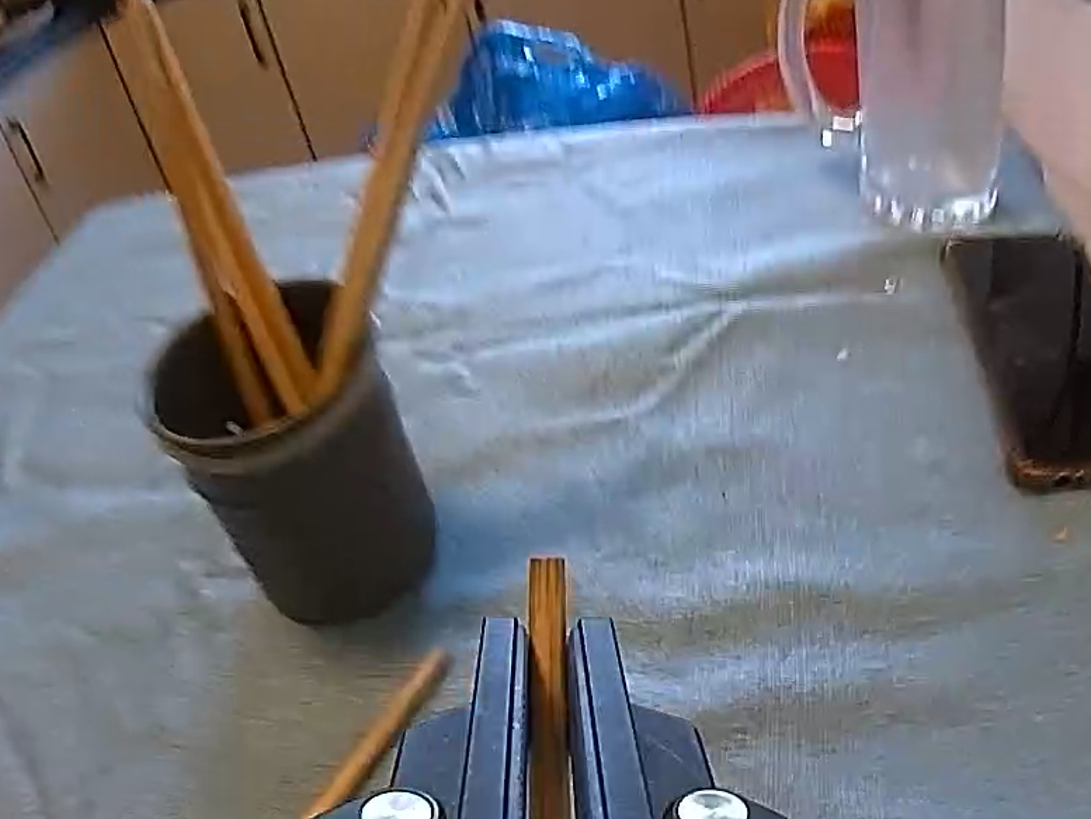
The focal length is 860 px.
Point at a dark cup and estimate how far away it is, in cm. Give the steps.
Position in the image: (325, 503)
Edge pixels: (200, 496), (402, 424)
Size in pixels = √((402 - 200)² + (496 - 424)²) = 214 px
True size ≈ 6.9 cm
Depth = focal length · true size / size in pixels = 860 · 6.9 / 214 = 27.7 cm
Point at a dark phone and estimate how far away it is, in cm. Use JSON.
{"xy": [1081, 415], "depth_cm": 29.5}
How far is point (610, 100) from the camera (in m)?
0.73
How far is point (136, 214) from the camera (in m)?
0.63
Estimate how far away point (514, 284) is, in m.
0.44
